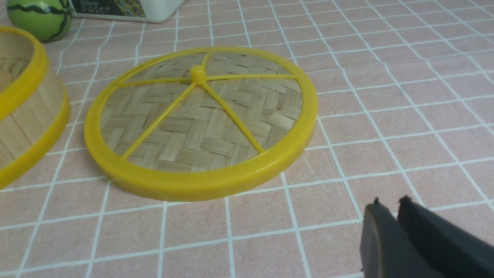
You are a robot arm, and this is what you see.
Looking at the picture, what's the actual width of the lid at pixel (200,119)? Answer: 21.3 centimeters
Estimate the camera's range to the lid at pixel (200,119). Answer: 31.8 centimeters
